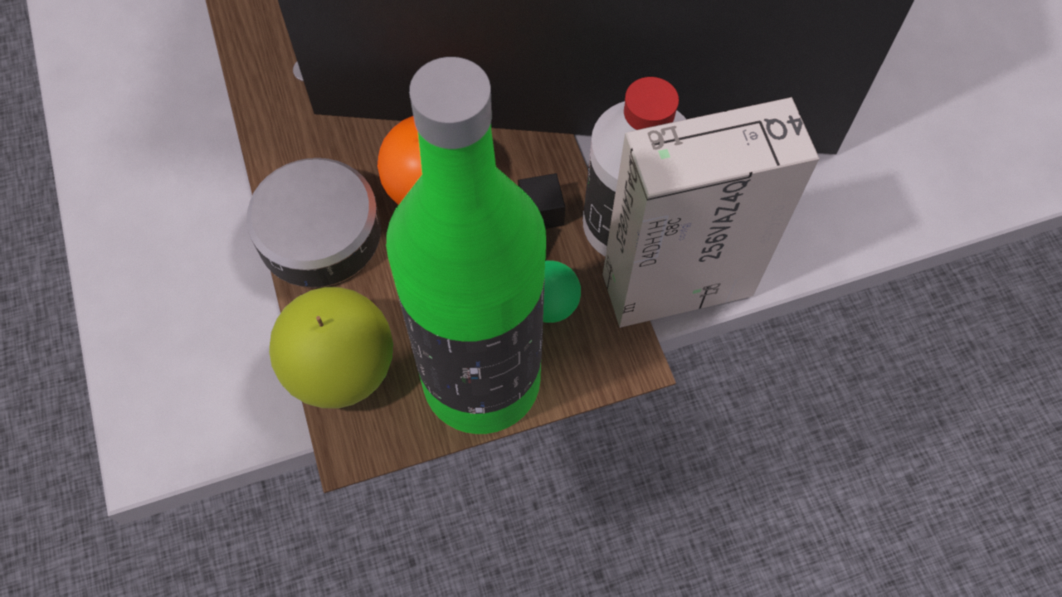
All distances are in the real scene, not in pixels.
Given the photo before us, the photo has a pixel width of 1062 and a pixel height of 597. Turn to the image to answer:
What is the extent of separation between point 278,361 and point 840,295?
0.383m

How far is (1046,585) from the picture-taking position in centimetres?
146.2

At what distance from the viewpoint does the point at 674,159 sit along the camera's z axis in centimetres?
51.7

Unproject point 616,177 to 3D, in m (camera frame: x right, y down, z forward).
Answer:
(0.051, -0.072, 0.592)

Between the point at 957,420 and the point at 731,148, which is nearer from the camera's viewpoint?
the point at 731,148

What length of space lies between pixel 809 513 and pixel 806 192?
920mm

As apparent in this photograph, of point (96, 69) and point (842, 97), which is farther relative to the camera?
point (96, 69)

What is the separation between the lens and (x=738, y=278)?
0.634 metres

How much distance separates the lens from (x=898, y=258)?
0.685m

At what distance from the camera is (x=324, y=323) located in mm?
584

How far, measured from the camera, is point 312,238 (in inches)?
25.44

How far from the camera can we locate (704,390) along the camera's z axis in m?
1.589

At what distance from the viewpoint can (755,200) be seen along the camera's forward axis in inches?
21.35

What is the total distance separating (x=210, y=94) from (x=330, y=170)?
142 millimetres

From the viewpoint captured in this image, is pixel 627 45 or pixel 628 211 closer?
pixel 628 211

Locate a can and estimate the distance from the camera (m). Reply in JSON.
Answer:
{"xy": [314, 222], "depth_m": 0.651}

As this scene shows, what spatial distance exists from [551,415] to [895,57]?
391 mm

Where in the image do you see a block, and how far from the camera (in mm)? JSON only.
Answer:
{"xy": [546, 198], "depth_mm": 669}

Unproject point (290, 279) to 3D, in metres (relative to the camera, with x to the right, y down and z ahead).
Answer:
(-0.159, -0.012, 0.660)
